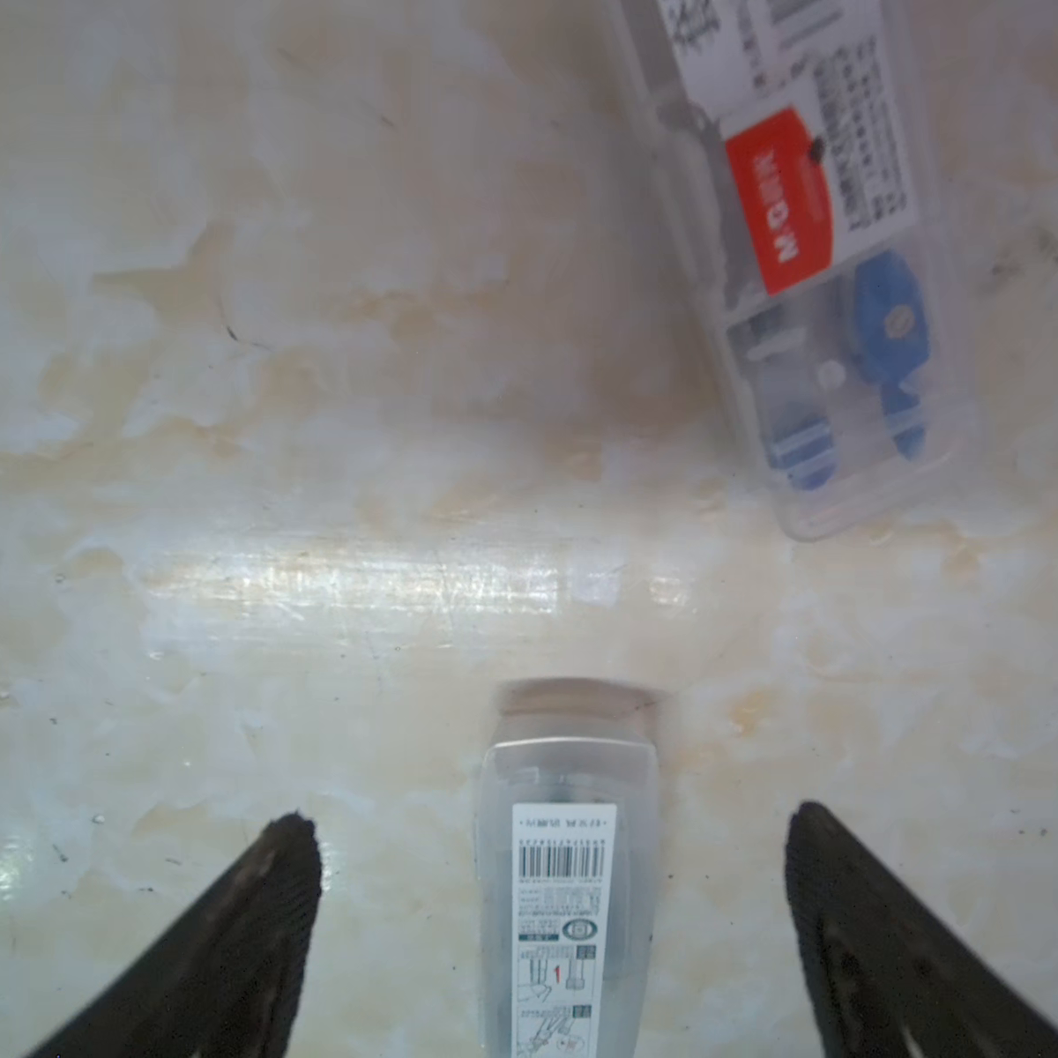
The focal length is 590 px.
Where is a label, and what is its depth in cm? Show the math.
Position in the image: (564, 835)
Opposite edges: (513, 930), (607, 930)
Size in pixels = 607 − 513 = 94 px
Actual size ≈ 2.4 cm
Distance from the camera = focal length × actual size ÷ size in pixels = 590 × 2.4 ÷ 94 = 15.1 cm
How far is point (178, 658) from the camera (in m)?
0.14
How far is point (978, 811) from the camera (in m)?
0.17
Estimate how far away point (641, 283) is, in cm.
12.0
